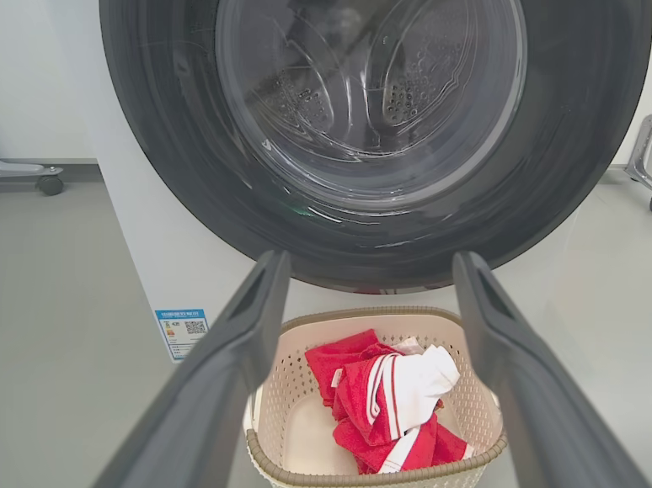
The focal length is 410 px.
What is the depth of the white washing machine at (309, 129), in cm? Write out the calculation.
Actual span ≈ 53.6 cm
Endpoints: (88, 129), (626, 129)
Span in the image = 626 − 88 = 538 px
Depth = focal length × actual span ÷ span in the image = 410 × 53.6 ÷ 538 = 40.8 cm
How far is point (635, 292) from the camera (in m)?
0.88
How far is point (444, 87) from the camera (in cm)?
47.0
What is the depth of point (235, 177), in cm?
45.1
